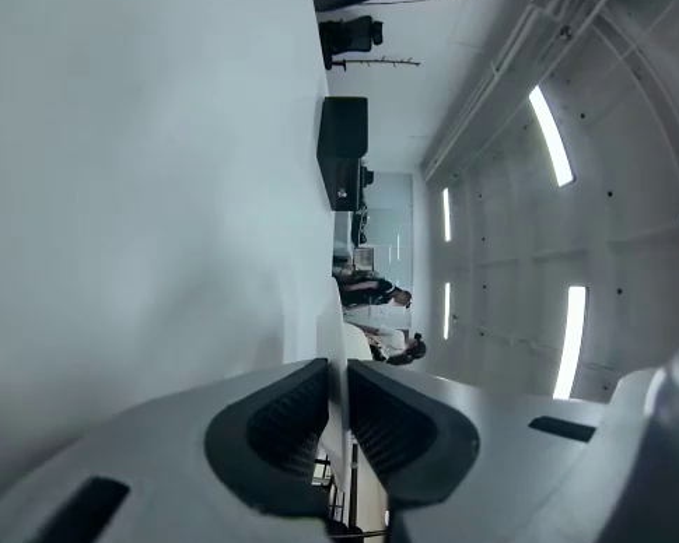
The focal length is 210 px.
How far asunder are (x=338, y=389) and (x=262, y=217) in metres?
0.131

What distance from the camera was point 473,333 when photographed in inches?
162.80

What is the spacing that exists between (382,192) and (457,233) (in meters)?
2.121

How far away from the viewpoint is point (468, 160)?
11.826ft

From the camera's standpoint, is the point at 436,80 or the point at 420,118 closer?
the point at 436,80

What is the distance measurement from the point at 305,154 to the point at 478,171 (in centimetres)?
507.3

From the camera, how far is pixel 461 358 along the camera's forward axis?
452.2 cm

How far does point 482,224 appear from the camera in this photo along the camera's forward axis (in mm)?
3863

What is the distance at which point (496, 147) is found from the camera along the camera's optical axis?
10.103 feet

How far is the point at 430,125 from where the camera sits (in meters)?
3.562

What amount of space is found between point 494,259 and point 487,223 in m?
0.764

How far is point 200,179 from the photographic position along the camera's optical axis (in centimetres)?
8.5

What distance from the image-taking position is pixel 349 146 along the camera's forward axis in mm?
307

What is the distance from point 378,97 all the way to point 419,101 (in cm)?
74.1

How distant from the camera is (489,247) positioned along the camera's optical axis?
3681 millimetres

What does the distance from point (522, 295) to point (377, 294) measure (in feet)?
8.178

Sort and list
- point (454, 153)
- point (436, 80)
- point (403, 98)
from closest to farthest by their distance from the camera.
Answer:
point (436, 80) < point (403, 98) < point (454, 153)

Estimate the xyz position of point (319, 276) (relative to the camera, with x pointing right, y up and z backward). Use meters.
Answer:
(-0.042, -0.011, -0.448)

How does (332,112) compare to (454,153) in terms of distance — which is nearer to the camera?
(332,112)

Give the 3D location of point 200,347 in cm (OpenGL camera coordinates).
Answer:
(-6.8, -3.9, -9.1)

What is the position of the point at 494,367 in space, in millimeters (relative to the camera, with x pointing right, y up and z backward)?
(2922, -1852, -3324)

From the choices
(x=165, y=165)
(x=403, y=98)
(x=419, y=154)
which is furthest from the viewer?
(x=419, y=154)

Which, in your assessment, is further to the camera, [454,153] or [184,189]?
[454,153]
